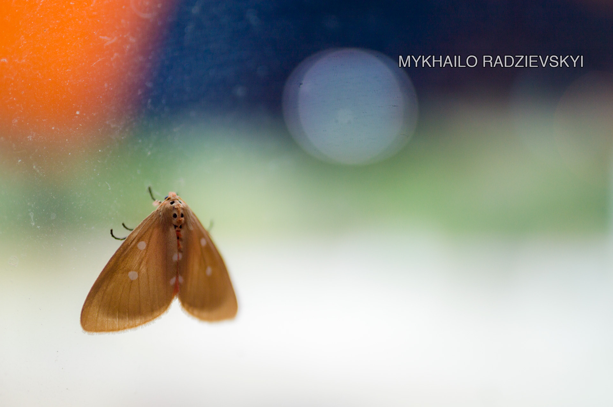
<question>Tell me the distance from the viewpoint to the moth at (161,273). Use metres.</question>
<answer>0.056 metres</answer>
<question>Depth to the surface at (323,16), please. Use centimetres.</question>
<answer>7.6 centimetres</answer>
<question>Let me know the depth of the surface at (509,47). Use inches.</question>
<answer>2.9 inches</answer>
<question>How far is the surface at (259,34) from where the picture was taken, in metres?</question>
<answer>0.076 metres</answer>
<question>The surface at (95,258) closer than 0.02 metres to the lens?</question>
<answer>No</answer>
